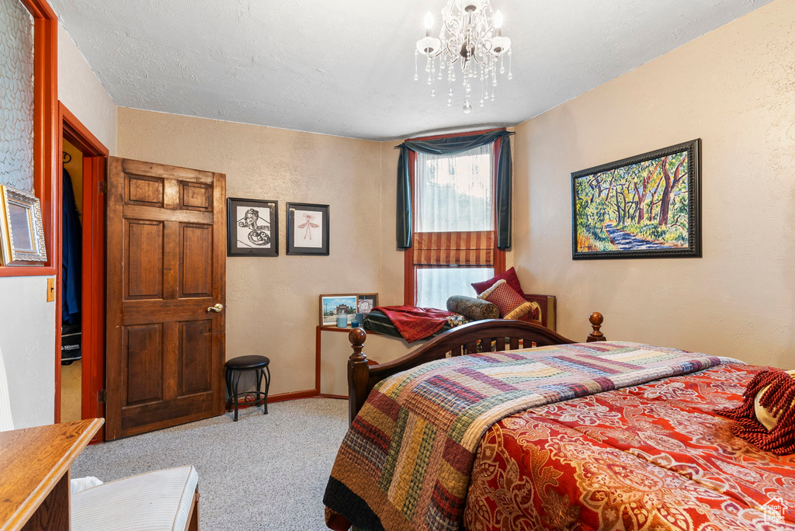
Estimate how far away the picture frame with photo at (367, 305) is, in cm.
412.5
